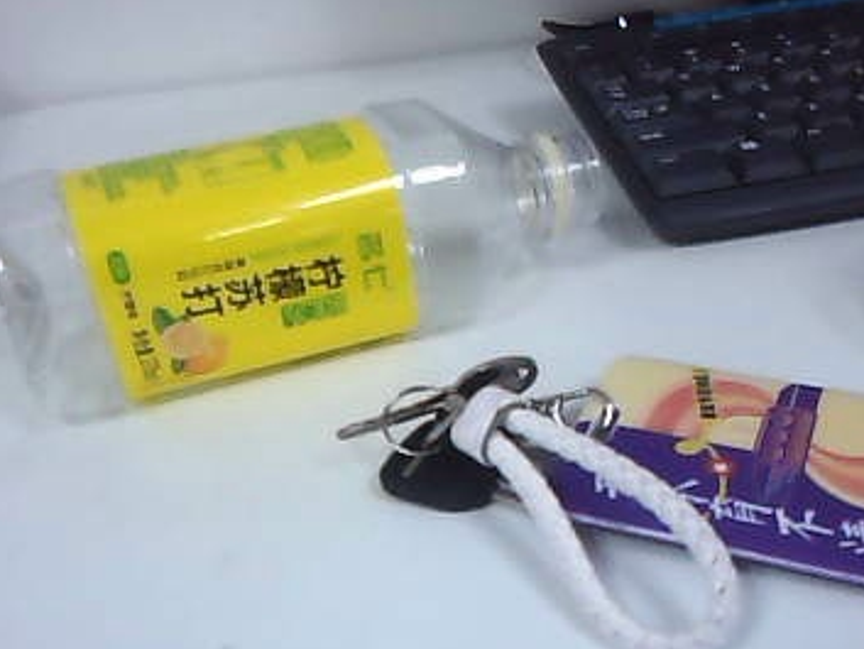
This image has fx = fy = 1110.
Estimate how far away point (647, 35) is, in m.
0.452
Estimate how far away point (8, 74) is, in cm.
53.2
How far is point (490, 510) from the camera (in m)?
0.269
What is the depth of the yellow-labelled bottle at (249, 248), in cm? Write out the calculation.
Real size: about 17.4 cm
Edge pixels: (4, 311), (597, 159)
Apparent size = sqrt((597 - 4)^2 + (311 - 159)^2) = 612 px
Depth = focal length * real size / apparent size = 1110 * 17.4 / 612 = 31.6 cm
